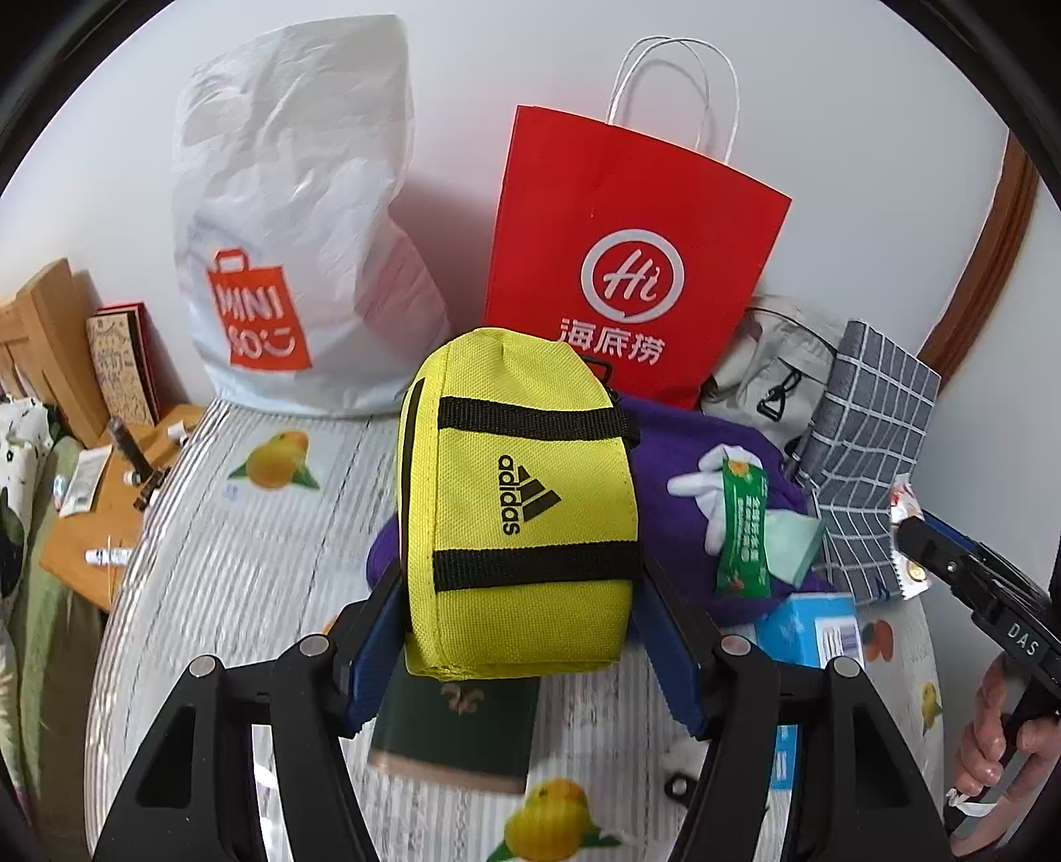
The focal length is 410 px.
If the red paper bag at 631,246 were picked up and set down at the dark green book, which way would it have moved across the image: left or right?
Left
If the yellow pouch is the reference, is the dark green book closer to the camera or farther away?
Farther
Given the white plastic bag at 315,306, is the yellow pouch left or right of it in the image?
Right
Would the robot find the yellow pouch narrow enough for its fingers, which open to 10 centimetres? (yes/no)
Yes
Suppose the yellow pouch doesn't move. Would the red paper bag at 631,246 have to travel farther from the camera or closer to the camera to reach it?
Closer
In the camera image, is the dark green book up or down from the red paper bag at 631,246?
Down
